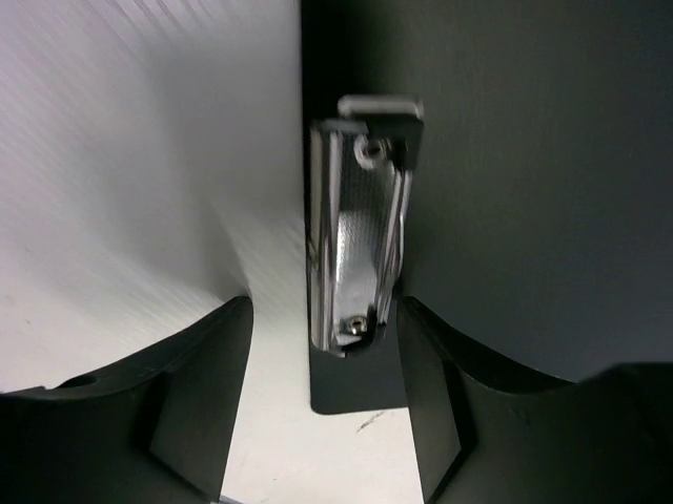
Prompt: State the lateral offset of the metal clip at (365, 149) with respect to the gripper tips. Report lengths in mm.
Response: 13 millimetres to the right, approximately.

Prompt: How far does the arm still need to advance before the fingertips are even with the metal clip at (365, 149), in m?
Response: 0.01 metres more.

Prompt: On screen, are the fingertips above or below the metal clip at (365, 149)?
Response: The fingertips appear below the metal clip at (365, 149) in the 2D image.

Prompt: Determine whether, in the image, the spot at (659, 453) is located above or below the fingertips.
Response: The spot at (659, 453) appears below the fingertips in the image.

